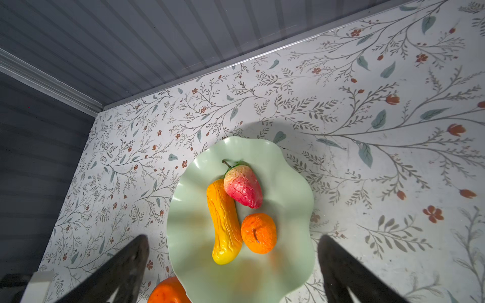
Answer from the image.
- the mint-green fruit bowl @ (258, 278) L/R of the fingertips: right
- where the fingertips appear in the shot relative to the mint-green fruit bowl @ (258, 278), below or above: above
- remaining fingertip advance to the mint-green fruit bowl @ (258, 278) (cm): 6.8
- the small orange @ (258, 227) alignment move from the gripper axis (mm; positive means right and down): [36, 111]
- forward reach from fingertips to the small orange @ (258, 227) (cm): 10.2
